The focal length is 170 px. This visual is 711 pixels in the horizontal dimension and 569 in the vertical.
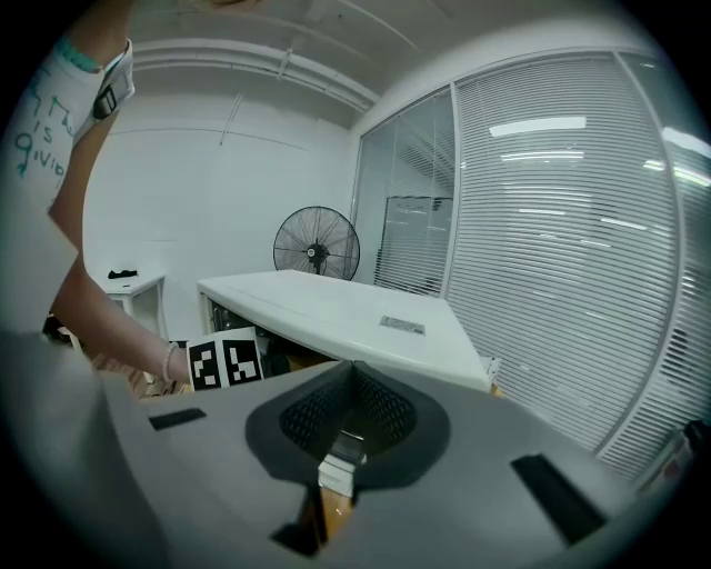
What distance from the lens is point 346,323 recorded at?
174 mm

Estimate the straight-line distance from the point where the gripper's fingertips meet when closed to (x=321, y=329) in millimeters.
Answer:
55

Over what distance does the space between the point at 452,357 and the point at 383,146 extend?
5.485 ft

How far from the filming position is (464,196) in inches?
28.51

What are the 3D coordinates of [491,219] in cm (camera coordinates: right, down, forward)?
(62.0, -28.2, 62.7)

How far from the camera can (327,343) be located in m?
0.144

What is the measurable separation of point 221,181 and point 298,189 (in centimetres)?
72.8

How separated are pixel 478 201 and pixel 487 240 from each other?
20.1 centimetres

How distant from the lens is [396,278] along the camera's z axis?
1193mm

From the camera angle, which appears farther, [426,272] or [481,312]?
[426,272]

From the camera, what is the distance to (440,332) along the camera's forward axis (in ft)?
0.577

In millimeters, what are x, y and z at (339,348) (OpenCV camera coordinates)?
(-15, 59, 141)

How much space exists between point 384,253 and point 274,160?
139.3 cm

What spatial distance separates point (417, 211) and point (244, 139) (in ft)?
5.595

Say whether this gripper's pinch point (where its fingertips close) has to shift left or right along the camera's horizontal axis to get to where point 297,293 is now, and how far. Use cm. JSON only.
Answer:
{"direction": "left", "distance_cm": 8.7}

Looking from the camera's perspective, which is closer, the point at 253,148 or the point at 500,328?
the point at 500,328

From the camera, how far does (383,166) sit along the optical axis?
1.251 meters

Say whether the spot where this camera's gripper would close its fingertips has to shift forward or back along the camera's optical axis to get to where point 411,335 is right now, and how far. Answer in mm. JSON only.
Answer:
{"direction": "forward", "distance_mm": 57}

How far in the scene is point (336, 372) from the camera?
90 mm

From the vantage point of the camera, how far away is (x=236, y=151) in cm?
111.9

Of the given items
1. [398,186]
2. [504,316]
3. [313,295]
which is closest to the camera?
[313,295]

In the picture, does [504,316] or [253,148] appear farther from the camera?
[253,148]

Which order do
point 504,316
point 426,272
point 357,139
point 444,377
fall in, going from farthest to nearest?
point 357,139 → point 426,272 → point 504,316 → point 444,377

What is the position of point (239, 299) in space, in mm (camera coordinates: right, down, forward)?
(-155, 25, 194)

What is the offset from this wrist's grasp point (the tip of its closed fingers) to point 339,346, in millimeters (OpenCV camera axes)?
(-8, 4, 34)

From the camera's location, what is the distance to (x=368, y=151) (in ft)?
4.640

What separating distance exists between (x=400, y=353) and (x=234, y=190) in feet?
5.865
